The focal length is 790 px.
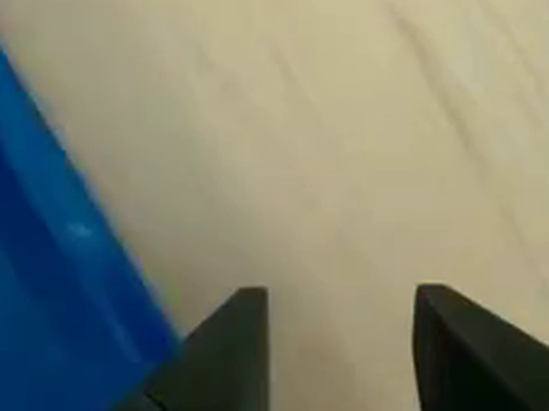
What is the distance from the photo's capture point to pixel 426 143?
168 millimetres

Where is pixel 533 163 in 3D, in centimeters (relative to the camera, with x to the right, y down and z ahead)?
(5.6, -0.9, 17.0)

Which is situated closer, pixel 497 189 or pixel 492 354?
pixel 492 354

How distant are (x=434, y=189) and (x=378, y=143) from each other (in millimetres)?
15

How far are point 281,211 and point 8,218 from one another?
0.180ft

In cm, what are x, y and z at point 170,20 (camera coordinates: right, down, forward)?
(-2.2, -3.9, 16.5)

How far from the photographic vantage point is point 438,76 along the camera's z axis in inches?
6.69

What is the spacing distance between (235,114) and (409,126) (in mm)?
37

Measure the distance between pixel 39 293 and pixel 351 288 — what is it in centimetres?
6.3

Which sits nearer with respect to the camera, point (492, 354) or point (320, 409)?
point (492, 354)

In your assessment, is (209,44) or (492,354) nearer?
(492,354)

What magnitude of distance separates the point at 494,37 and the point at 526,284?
0.05 metres

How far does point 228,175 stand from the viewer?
0.16 m

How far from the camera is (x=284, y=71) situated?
0.546 ft

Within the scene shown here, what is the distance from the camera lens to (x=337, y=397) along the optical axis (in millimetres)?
162

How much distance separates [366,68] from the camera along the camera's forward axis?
16.8 centimetres

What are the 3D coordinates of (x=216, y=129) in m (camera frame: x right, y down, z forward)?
(-0.012, -0.016, 0.164)

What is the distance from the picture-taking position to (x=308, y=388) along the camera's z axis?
0.16 m

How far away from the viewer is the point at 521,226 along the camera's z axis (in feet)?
0.55

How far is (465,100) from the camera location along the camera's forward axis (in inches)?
6.70

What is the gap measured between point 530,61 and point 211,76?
0.231 feet
